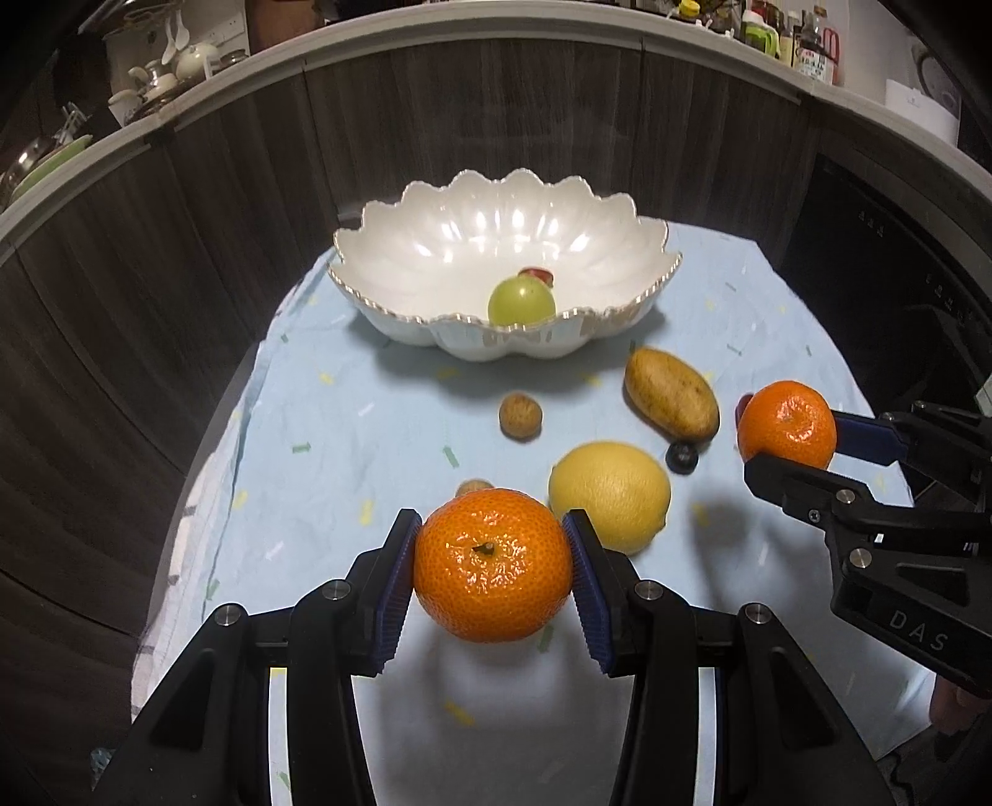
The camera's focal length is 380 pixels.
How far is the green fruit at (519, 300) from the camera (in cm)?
25.7
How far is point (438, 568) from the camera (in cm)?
9.2
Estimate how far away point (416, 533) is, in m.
0.105
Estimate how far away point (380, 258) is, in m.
0.313
